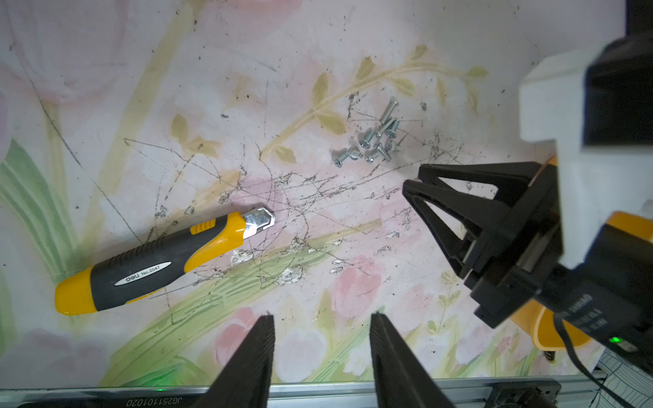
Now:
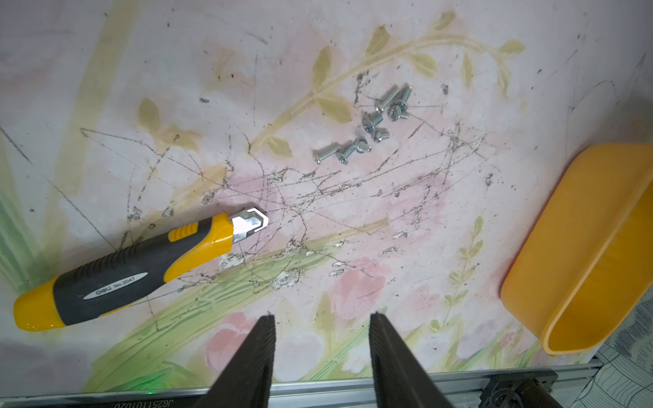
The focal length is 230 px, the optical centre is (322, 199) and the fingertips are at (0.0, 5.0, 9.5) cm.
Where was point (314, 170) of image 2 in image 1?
[315, 174]
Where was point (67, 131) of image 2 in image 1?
[113, 140]
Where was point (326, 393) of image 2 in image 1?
[329, 396]
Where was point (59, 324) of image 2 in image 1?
[91, 309]
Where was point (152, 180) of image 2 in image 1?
[178, 182]
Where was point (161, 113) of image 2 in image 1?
[189, 126]
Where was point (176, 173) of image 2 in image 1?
[198, 177]
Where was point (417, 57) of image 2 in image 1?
[398, 80]
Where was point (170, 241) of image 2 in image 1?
[192, 234]
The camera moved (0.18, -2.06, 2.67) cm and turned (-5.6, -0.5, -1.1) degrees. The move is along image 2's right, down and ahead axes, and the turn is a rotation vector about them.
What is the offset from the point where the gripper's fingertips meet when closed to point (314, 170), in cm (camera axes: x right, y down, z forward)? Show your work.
Match in image 1: (315, 174)
Lens distortion: small
Corrected for the turn = (315, 174) rotated by (5.6, 0.5, 1.1) degrees = (318, 151)
Disparity in y = 151 - 170 = -19 px
Pixels from centre = 151 - 199 = -48 px
Depth = (focal length * move down - pixels from centre * move ahead) / disparity = (230 * (-2.06) - (-48) * 2.67) / (-19) = (-473.8 - (-128.16)) / (-19) = -345.64 / (-19) = 18.2 cm
Right of the camera = (x - centre x) * depth / focal length = (314 - 322) * 18.2 / 230 = -0.6 cm
Down from the camera = (y - centre y) * depth / focal length = (170 - 199) * 18.2 / 230 = -2.3 cm
Offset = (right, down, depth) - fingertips = (-0.6, -2.3, 18.2) - (0.0, 5.0, 9.5) = (-0.6, -7.3, 8.7) cm
Between the fingers? no
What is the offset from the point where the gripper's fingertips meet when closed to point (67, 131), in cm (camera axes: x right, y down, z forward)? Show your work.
Match in image 1: (113, 140)
Lens distortion: small
Corrected for the turn = (113, 140) rotated by (5.6, 0.5, 1.1) degrees = (112, 112)
Disparity in x = 112 - 67 = 45 px
Pixels from centre = 112 - 322 = -210 px
Depth = (focal length * move right - pixels from centre * move ahead) / disparity = (230 * 0.18 - (-210) * 2.67) / 45 = (41.4 - (-560.7)) / 45 = 602.1 / 45 = 13.4 cm
Right of the camera ≈ -14.9 cm
Down from the camera ≈ -3.8 cm
Offset = (right, down, depth) - fingertips = (-14.9, -3.8, 13.4) - (0.0, 5.0, 9.5) = (-14.9, -8.8, 3.9) cm
Between the fingers? no
